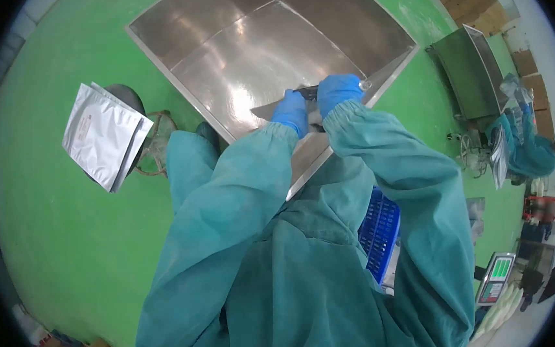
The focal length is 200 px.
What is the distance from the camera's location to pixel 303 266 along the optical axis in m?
0.333

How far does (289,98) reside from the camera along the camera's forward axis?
15.12 inches

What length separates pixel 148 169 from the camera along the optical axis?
82.0 centimetres

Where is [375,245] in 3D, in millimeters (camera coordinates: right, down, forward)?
(332, 247, 588)

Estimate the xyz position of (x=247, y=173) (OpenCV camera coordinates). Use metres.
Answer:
(-0.042, 0.000, 0.285)

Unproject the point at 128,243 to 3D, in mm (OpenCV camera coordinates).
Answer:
(-715, 339, 716)

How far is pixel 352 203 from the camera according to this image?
18.70 inches

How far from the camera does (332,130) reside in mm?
278

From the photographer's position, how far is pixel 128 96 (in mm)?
416

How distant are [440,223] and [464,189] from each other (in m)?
1.505

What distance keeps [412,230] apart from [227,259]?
26.1cm

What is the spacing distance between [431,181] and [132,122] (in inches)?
25.29

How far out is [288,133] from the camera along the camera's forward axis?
31.5 cm

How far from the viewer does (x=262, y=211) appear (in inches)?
12.88

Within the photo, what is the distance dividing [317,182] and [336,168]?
6.4cm

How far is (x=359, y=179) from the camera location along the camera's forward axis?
48.4cm

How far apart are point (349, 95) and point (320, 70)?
0.837 meters

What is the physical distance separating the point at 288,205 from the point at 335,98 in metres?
0.334
